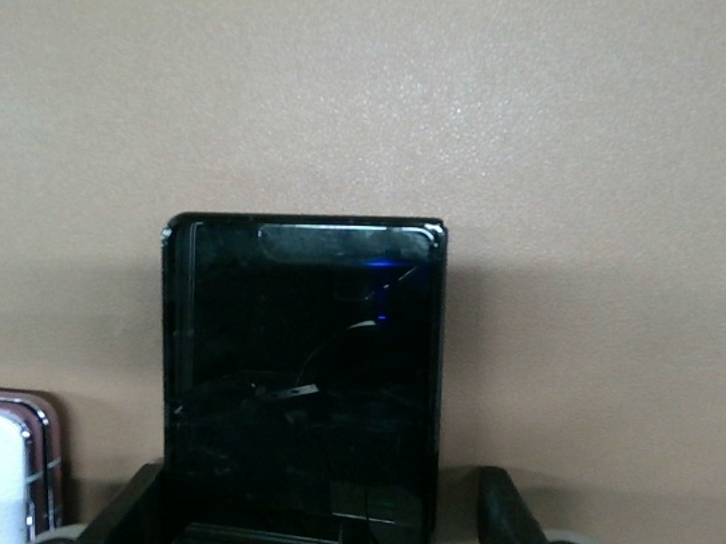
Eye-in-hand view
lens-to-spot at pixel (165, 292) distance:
128mm
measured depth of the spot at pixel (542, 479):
139mm
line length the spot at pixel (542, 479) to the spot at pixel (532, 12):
120mm
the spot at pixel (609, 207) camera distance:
131mm
